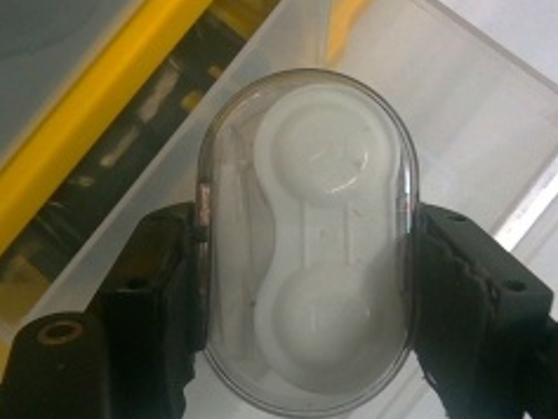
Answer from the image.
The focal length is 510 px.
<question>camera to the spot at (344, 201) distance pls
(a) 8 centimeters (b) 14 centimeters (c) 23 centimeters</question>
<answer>(a) 8 centimeters</answer>
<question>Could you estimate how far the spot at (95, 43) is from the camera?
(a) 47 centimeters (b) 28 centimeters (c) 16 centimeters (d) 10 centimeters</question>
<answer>(d) 10 centimeters</answer>
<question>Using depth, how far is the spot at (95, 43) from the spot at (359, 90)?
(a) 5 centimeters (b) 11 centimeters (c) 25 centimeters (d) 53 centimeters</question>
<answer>(a) 5 centimeters</answer>
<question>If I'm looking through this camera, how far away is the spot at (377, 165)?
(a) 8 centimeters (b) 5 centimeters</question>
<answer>(a) 8 centimeters</answer>
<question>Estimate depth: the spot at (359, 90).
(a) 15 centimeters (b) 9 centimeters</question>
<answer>(b) 9 centimeters</answer>
